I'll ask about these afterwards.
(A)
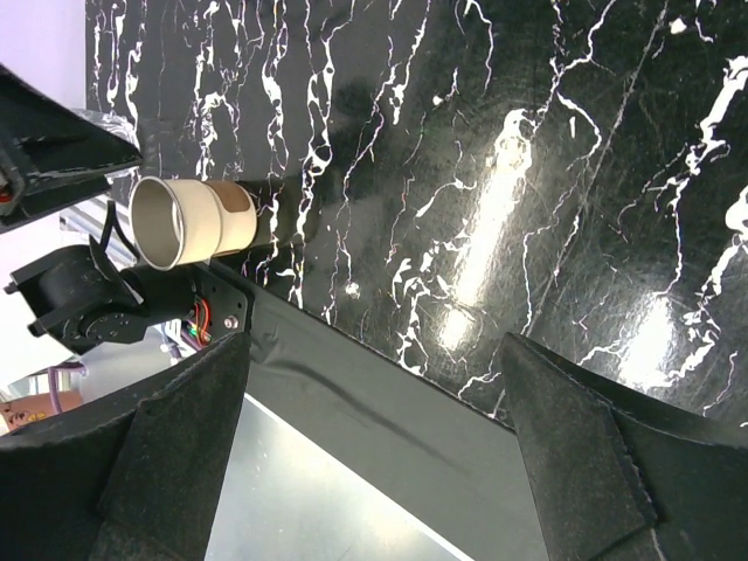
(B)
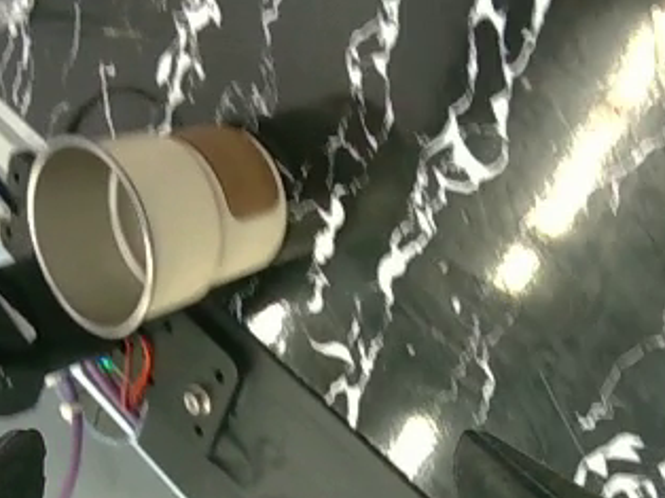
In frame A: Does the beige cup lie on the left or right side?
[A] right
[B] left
B
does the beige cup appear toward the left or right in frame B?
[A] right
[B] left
B
